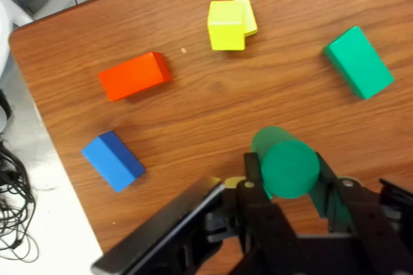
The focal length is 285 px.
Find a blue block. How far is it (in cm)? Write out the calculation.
Position in the image: (112, 160)
Edges: (94, 138), (132, 182)
Span in pixels = √((132 - 94)² + (182 - 138)²) = 58 px
True span ≈ 5.8 cm
Distance = focal length × true span / span in pixels = 285 × 5.8 / 58 = 28.5 cm
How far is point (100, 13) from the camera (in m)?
0.290
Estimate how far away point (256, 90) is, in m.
0.292
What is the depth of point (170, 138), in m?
0.313
